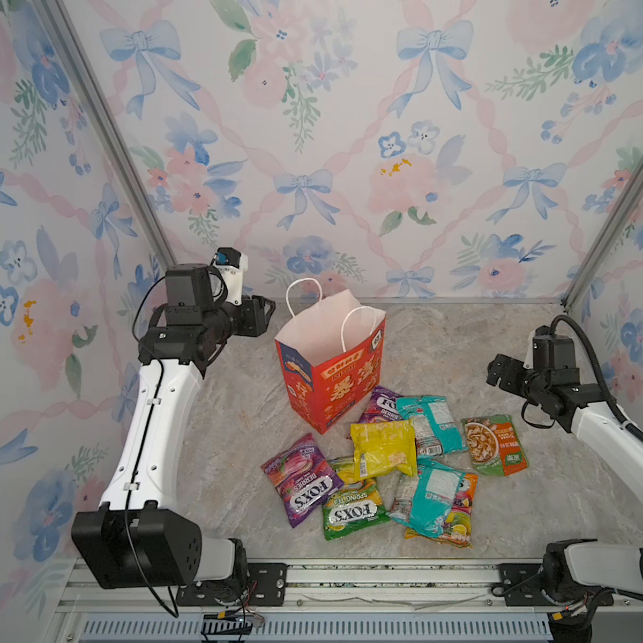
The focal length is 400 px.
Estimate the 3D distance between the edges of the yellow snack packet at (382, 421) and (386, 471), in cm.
10.8
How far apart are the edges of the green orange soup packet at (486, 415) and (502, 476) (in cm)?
14.2
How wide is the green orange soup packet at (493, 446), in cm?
12.7
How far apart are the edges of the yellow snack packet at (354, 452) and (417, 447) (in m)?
0.141
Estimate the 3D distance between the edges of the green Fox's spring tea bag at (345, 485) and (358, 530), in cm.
9.0
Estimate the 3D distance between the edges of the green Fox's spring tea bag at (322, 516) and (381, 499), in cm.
12.5
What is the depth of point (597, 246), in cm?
108.9
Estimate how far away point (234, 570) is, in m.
0.651
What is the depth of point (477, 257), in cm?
115.3
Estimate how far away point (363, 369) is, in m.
0.877
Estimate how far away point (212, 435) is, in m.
0.950
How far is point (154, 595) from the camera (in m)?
0.388
